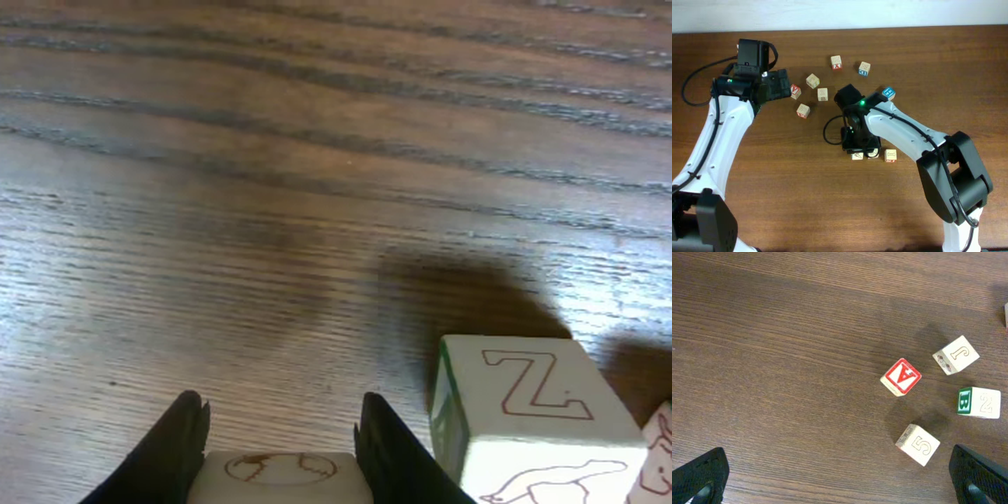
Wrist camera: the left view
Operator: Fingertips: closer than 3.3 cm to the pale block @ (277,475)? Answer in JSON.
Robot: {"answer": true}
